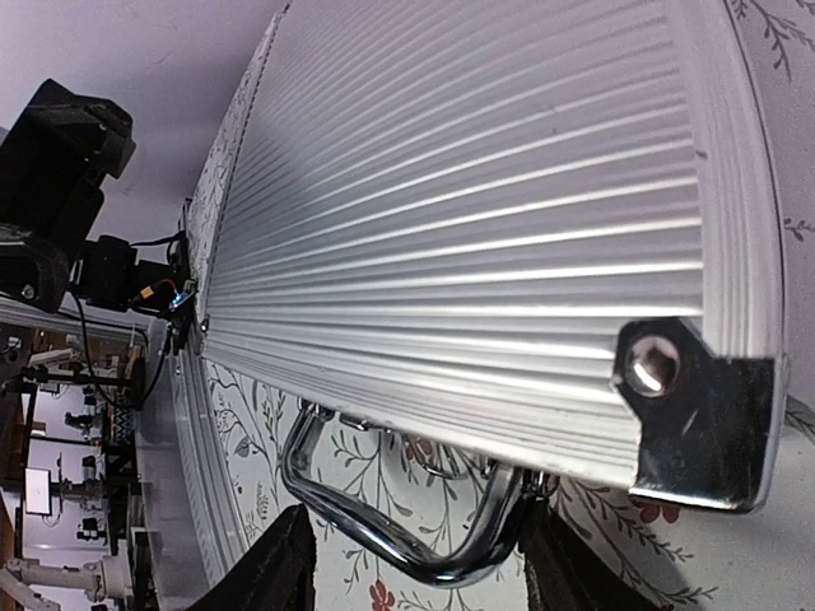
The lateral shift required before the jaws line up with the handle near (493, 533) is 16 millimetres to the right.
